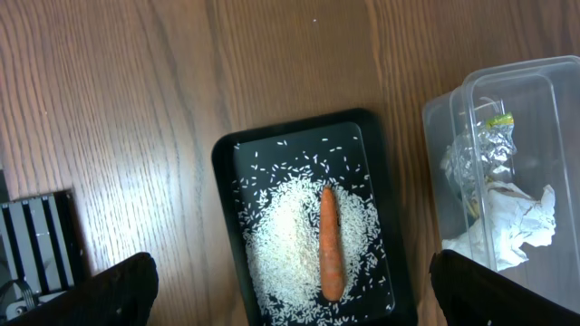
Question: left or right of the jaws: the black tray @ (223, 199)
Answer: Measured against the claw, the black tray @ (223, 199) lies left.

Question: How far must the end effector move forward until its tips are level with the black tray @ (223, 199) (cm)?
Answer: In the gripper's forward direction, the gap from the tips to the black tray @ (223, 199) measures 21.8 cm.

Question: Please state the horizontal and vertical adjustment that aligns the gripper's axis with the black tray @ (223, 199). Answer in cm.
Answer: The in-plane displacement from the gripper axis to the black tray @ (223, 199) amounts to 8.0 cm left and 11.6 cm down.

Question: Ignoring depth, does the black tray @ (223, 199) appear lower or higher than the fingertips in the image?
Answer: The black tray @ (223, 199) is higher in the image.

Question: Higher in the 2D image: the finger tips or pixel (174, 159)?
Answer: In the 2D image, pixel (174, 159) appears higher than the finger tips.

